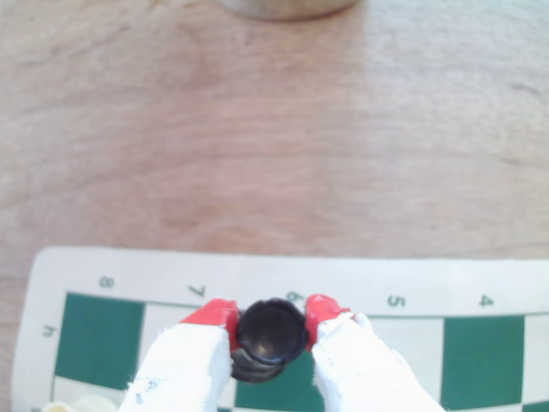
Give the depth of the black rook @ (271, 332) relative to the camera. ~11.0cm
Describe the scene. A gripper with white fingers and red tips holds a dark round piece over the edge of a green and white board. The board lies on a light wooden surface, and part of a round object shows at the top of the view.
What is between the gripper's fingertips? It is a black chess piece that looks like a rook, seen from above.
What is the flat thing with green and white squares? It is a chessboard with letters and numbers along its border.
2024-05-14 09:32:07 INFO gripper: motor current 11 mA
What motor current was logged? The logged motor current was 11 mA.
